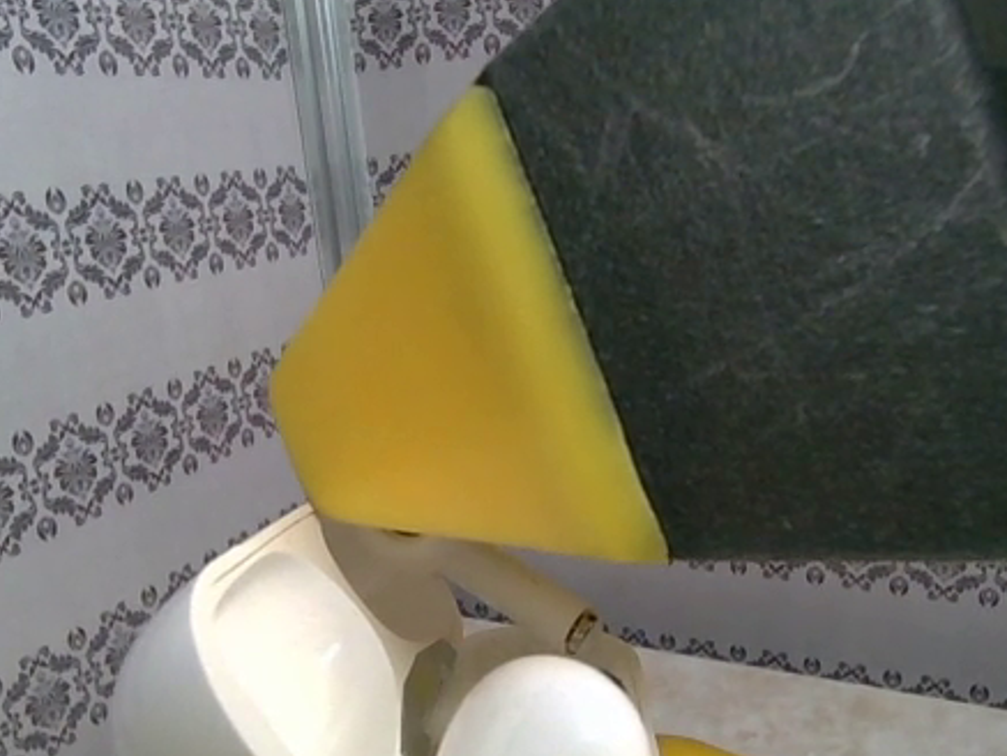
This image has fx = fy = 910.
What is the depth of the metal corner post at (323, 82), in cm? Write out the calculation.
Physical size ≈ 4.5 cm
Opposite edges: (295, 86), (352, 78)
Apparent size = sqrt((352 - 295)^2 + (86 - 78)^2) = 58 px
Depth = focal length * physical size / apparent size = 910 * 4.5 / 58 = 70.6 cm
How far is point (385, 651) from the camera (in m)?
0.07
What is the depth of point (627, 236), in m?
0.06
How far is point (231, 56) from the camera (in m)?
0.66
